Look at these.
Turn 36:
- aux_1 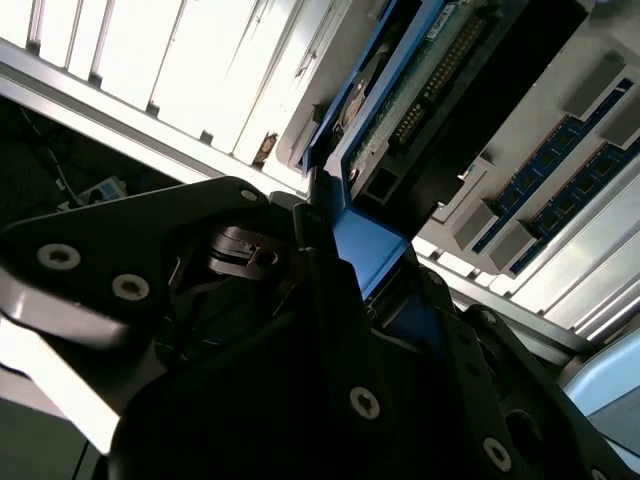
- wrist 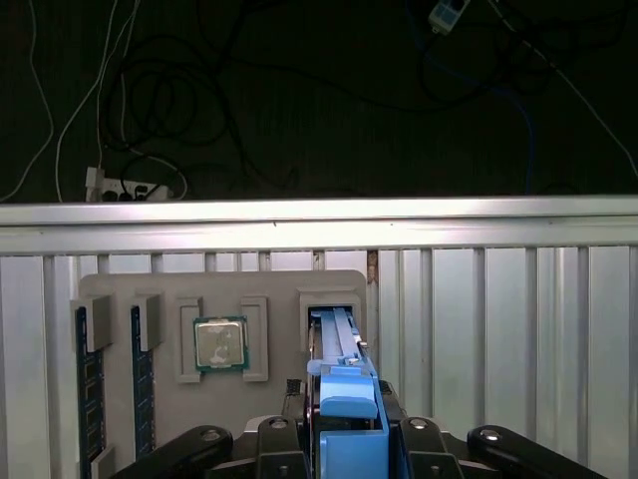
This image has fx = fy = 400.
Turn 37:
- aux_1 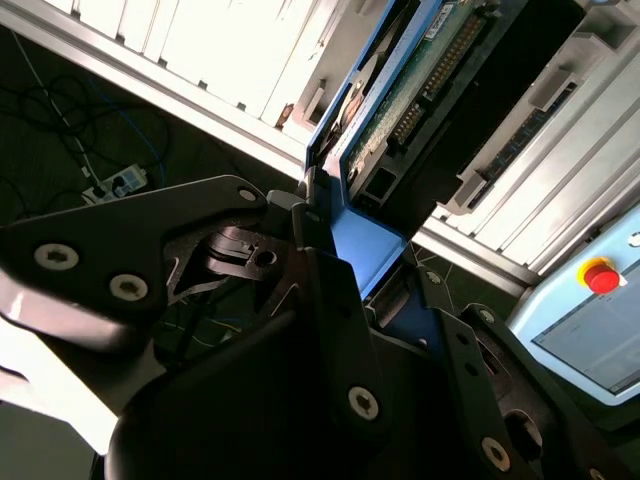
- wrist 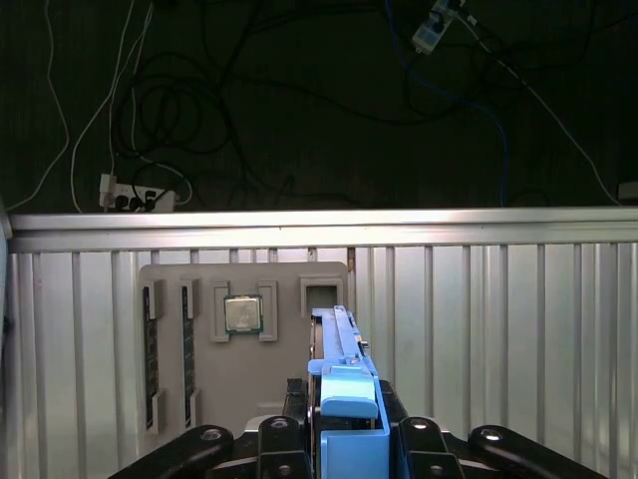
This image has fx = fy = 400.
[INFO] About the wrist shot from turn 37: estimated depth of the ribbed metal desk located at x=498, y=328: 16.2 inches
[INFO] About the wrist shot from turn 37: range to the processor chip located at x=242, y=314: 15.0 inches
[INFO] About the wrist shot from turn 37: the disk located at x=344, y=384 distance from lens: 5.1 inches
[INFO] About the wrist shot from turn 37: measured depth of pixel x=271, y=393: 15.5 inches
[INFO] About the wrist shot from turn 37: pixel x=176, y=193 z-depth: 48.4 inches
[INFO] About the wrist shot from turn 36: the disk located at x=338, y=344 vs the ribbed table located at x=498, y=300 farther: The ribbed table
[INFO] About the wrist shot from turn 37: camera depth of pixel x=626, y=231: 16.3 inches
